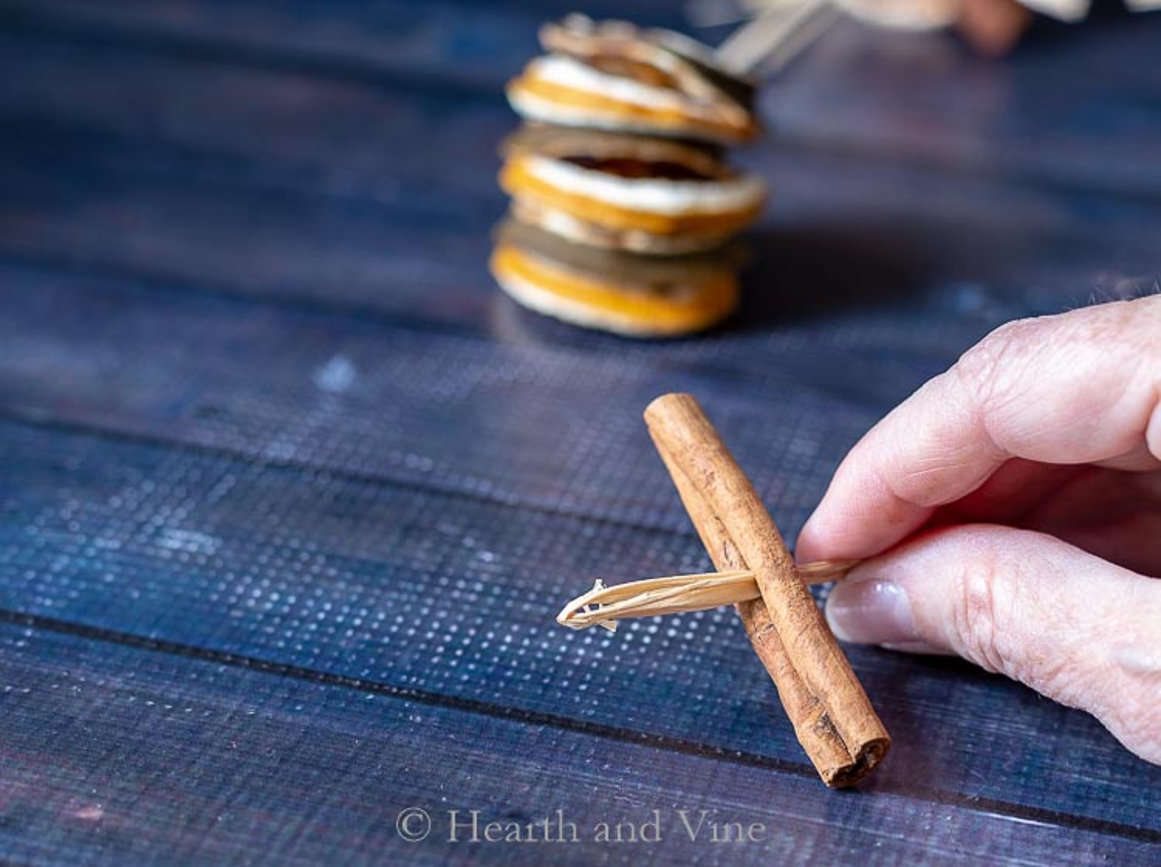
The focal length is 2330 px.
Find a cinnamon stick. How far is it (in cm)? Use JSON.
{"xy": [782, 596], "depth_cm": 38.2}
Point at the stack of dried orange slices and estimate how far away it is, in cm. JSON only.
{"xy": [624, 180], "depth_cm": 49.1}
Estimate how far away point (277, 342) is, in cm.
50.8
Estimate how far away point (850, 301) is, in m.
0.536
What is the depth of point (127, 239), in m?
0.553
